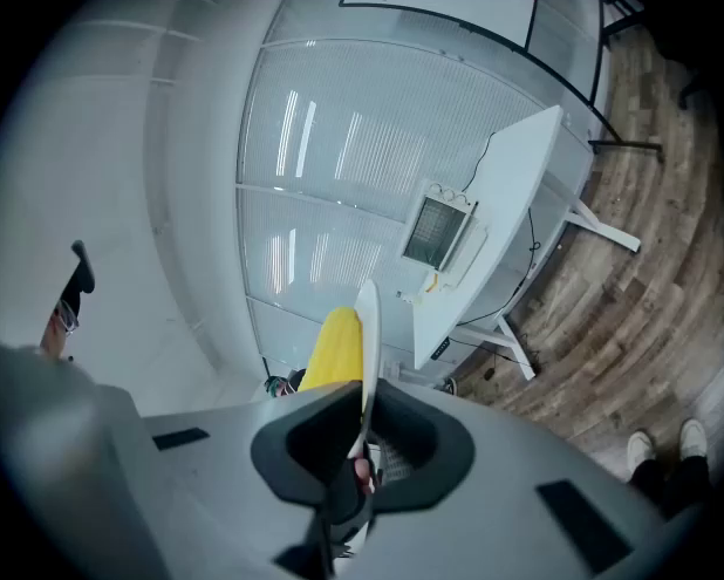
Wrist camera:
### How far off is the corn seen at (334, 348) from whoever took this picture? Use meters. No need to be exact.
The depth is 0.13 m.

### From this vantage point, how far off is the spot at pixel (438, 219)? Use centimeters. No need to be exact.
Close to 97 cm.

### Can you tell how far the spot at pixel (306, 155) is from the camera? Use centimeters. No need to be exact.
Looks like 94 cm.

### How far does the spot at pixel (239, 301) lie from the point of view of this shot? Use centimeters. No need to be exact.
Roughly 178 cm from the viewpoint.

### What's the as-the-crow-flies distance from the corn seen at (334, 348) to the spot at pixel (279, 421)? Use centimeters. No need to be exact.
About 8 cm apart.

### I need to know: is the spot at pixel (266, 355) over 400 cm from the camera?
no

